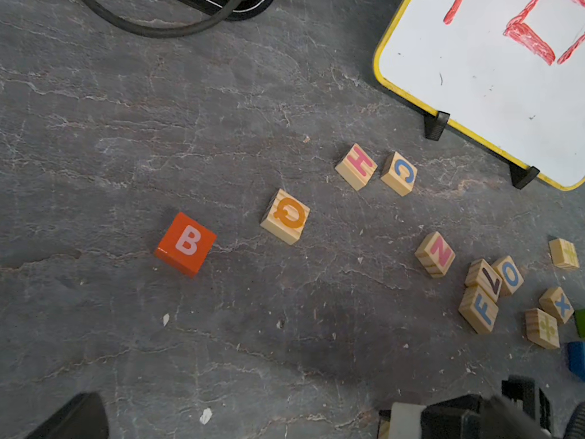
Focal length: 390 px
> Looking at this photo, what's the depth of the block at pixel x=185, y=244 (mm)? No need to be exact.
About 253 mm from the camera.
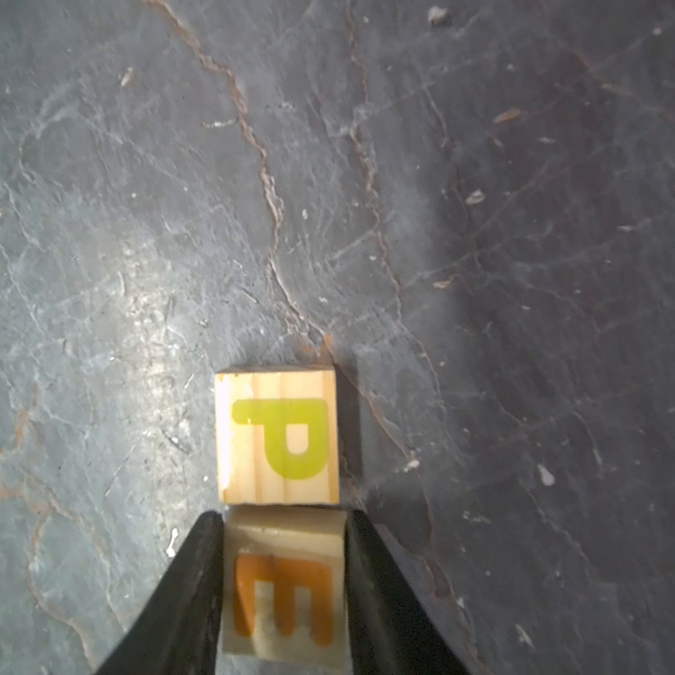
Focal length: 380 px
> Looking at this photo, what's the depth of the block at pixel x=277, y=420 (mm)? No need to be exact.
About 91 mm from the camera.
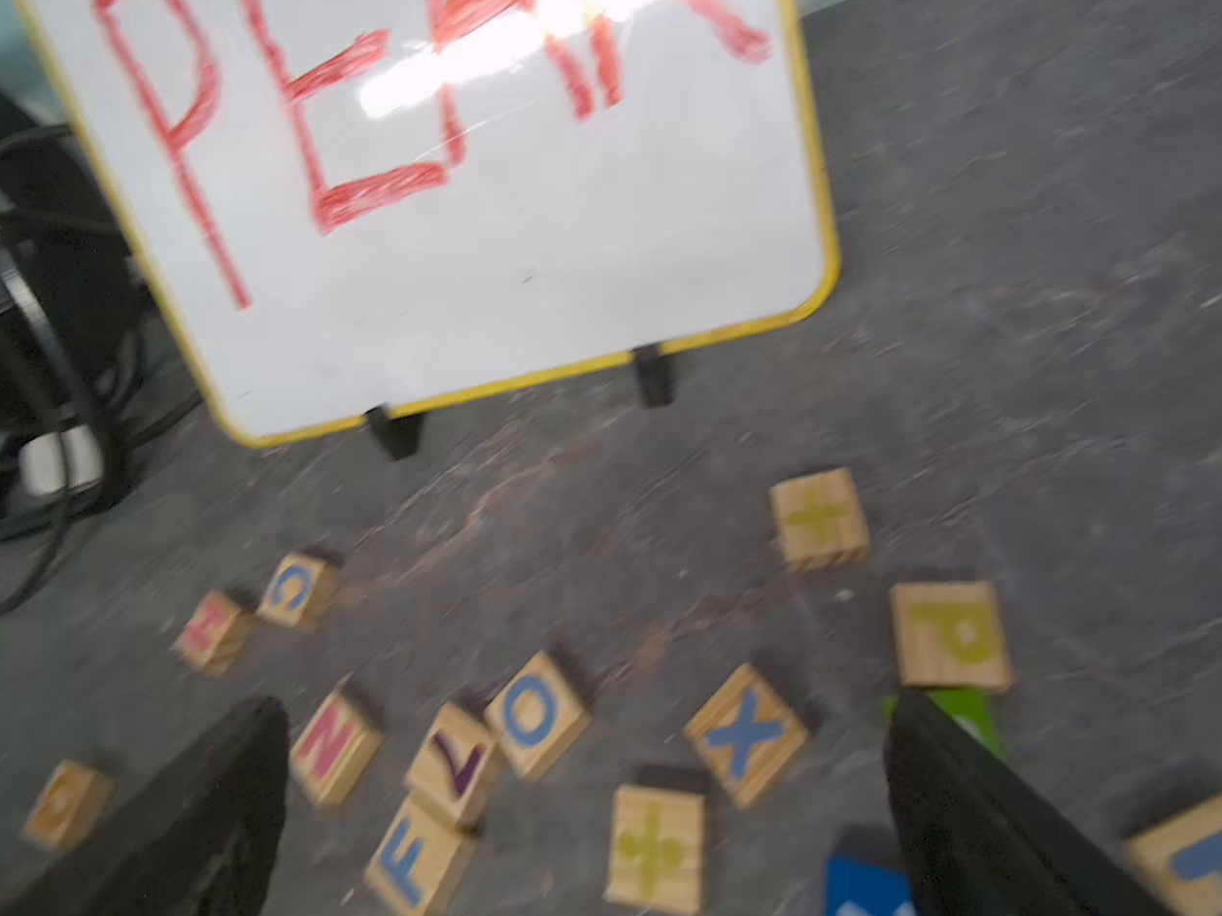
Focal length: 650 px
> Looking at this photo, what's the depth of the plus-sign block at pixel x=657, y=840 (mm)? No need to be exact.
About 215 mm from the camera.
